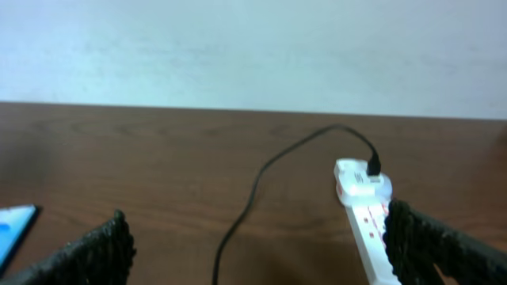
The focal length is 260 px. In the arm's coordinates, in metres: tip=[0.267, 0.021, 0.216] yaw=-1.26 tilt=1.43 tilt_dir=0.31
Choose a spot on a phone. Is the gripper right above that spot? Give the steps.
Phone: pixel (18, 216)
Going straight down, the gripper lands: below the image
Gap right in the image: about -0.325 m
Gap up in the image: about 0.182 m
Image right, in the arm's axes = (cos(yaw), sin(yaw)) = (cos(-1.26), sin(-1.26)) = (0.306, -0.952)
Image up, in the arm's axes = (-sin(yaw), cos(yaw)) = (0.952, 0.306)
Move = gap right * image right + gap up * image up = -0.325 * (0.306, -0.952) + 0.182 * (0.952, 0.306) = (0.074, 0.365) m
Target = tip + move = (0.267, 0.021) + (0.074, 0.365) = (0.341, 0.386) m
Length of the move = sqrt(0.074^2 + 0.365^2) = 0.372 m
Lined up (within 0.02 m)? 0.372 >= 0.02, so no
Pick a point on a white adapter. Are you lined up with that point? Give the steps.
White adapter: pixel (363, 190)
Going straight down, the gripper lands: below the image
Gap right in the image: about 0.148 m
Gap up in the image: about 0.191 m
Image right, in the arm's axes = (cos(yaw), sin(yaw)) = (cos(-1.26), sin(-1.26)) = (0.306, -0.952)
Image up, in the arm's axes = (-sin(yaw), cos(yaw)) = (0.952, 0.306)
Move = gap right * image right + gap up * image up = 0.148 * (0.306, -0.952) + 0.191 * (0.952, 0.306) = (0.227, -0.082) m
Target = tip + move = (0.267, 0.021) + (0.227, -0.082) = (0.494, -0.061) m
Length of the move = sqrt(0.227^2 + (-0.082)^2) = 0.241 m
Lined up (within 0.02 m)? 0.241 >= 0.02, so no
